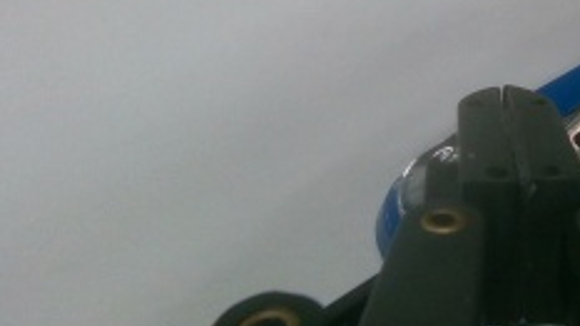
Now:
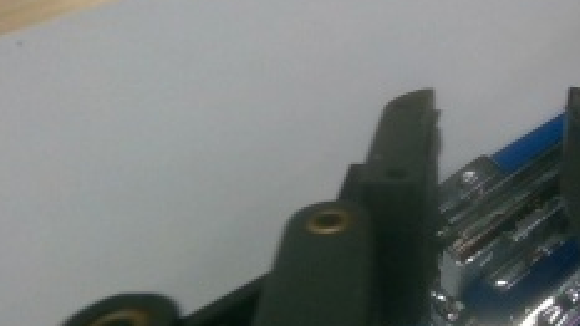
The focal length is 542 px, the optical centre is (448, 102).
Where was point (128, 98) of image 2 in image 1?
[103, 28]
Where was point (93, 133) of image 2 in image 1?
[62, 66]
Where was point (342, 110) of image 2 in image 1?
[347, 46]
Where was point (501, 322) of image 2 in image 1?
hidden
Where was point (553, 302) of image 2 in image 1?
out of view
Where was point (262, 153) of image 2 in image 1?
[256, 91]
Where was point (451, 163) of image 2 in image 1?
hidden
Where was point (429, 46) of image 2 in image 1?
out of view
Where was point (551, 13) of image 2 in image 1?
out of view
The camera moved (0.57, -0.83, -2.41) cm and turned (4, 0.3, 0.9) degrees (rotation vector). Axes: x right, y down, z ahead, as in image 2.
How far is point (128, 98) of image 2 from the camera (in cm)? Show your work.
Same point in image 1: (103, 28)
Lens distortion: small
Corrected for the turn = (103, 28) rotated by (-4, -0.3, -0.9) degrees = (101, 71)
Shift in x = 101 - 128 = -27 px
Pixels from centre = 101 - 448 = -347 px
Depth = (focal length * move right - pixels from centre * move ahead) / shift = (542 * 0.57 - (-347) * (-2.41)) / (-27) = (308.94 - 836.27) / (-27) = -527.33 / (-27) = 19.5 cm
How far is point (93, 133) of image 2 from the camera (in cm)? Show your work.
Same point in image 1: (62, 66)
Lens distortion: small
Corrected for the turn = (62, 66) rotated by (-4, -0.3, -0.9) degrees = (58, 110)
Shift in x = 58 - 93 = -35 px
Pixels from centre = 58 - 448 = -390 px
Depth = (focal length * move right - pixels from centre * move ahead) / shift = (542 * 0.57 - (-390) * (-2.41)) / (-35) = (308.94 - 939.9) / (-35) = -630.96 / (-35) = 18.0 cm
